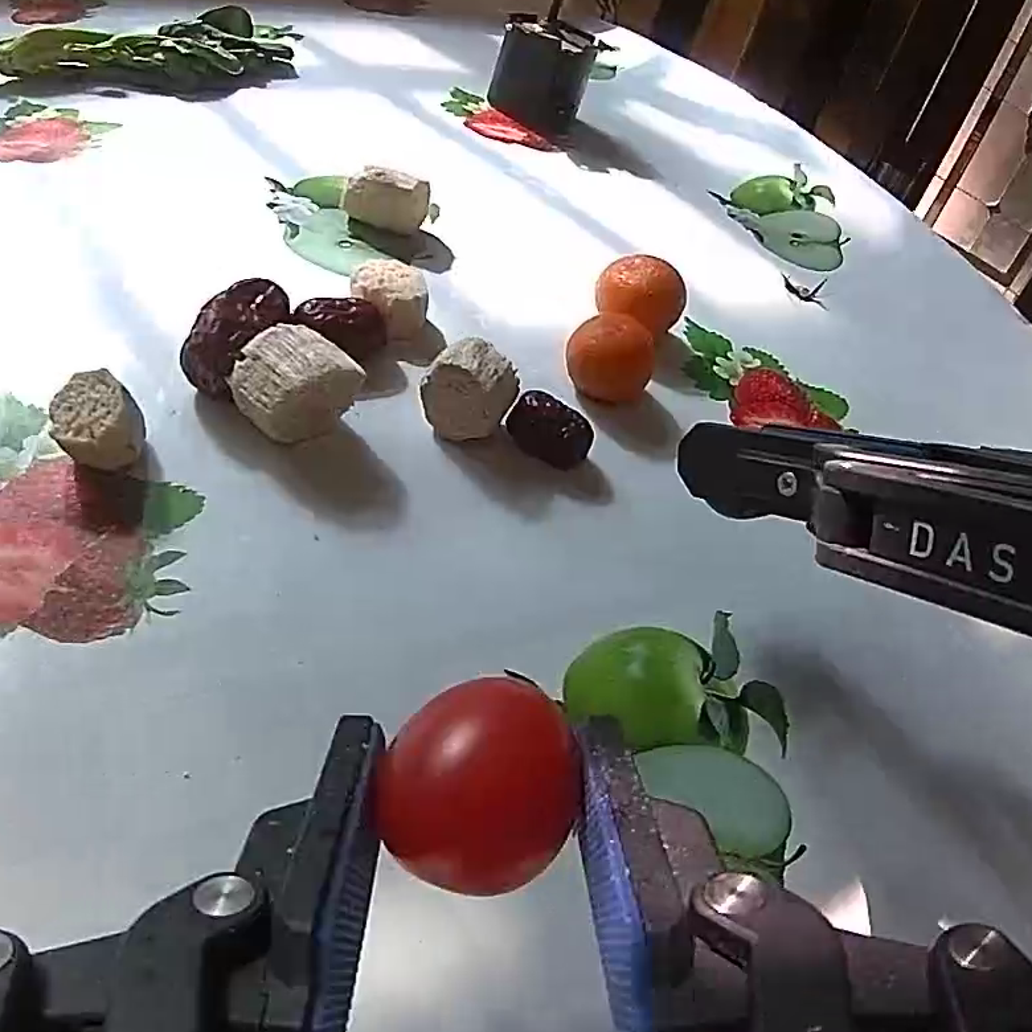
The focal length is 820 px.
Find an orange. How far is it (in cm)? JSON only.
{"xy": [611, 352], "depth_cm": 26.5}
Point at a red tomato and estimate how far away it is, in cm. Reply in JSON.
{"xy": [479, 777], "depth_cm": 9.9}
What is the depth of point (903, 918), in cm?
17.6
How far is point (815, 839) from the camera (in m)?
0.187
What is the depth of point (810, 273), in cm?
40.3
